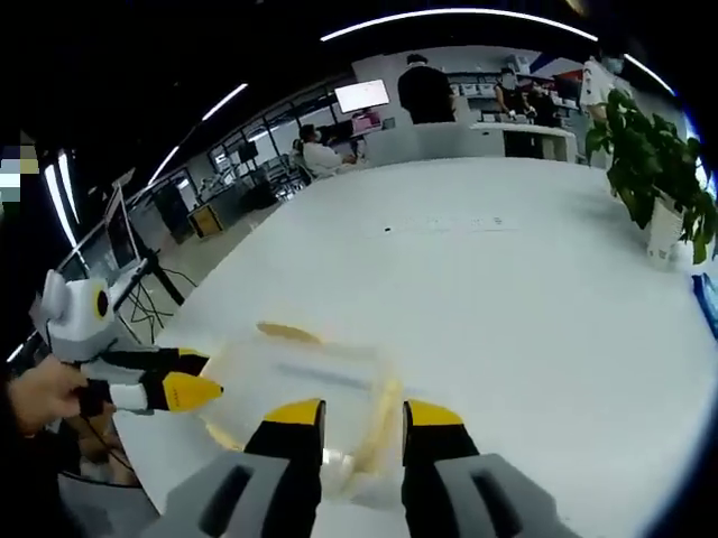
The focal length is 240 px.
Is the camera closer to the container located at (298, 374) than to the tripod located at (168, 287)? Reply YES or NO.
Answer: YES
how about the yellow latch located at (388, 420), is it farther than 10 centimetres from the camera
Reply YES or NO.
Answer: YES
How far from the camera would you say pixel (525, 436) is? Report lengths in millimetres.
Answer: Pixel (525, 436) is at a depth of 127 millimetres.
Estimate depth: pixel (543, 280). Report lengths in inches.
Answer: Pixel (543, 280) is at a depth of 9.2 inches.
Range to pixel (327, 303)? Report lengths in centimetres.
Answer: In camera coordinates, pixel (327, 303) has a depth of 32.6 centimetres.
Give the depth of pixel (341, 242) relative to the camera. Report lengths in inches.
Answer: The depth of pixel (341, 242) is 17.6 inches.
